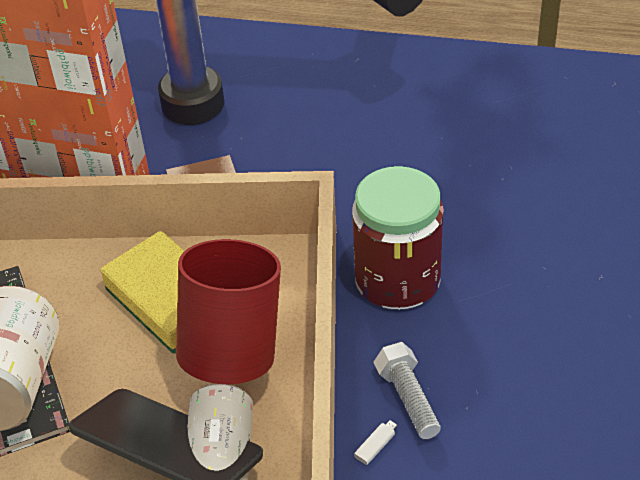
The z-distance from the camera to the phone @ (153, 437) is 37.3 inches.
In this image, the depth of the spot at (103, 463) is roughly 38.9 inches.
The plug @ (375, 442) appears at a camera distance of 38.8 inches.
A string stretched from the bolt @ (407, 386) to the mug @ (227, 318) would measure 6.8 inches.
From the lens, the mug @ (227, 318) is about 37.1 inches away.
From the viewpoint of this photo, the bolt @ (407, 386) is 39.5 inches away.
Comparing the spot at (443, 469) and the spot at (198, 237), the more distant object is the spot at (198, 237).
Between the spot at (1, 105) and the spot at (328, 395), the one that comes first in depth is the spot at (328, 395).
